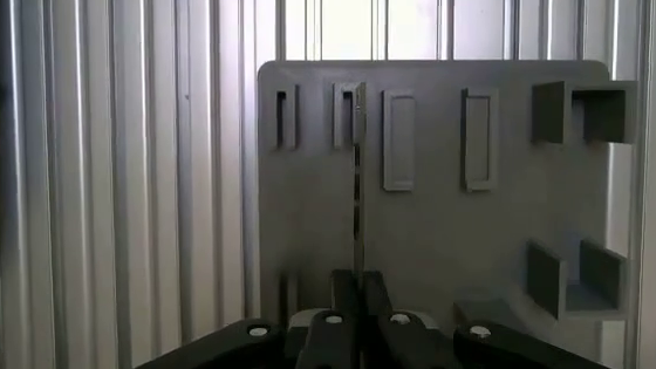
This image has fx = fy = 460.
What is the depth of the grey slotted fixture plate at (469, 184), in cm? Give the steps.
Real span ≈ 20.6 cm
Edge pixels: (260, 208), (605, 208)
Apparent span = 605 − 260 = 345 px
Distance from the camera = focal length × real span / apparent span = 460 × 20.6 / 345 = 27.5 cm
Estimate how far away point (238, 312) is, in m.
0.285
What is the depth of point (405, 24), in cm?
27.6
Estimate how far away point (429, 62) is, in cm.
26.9
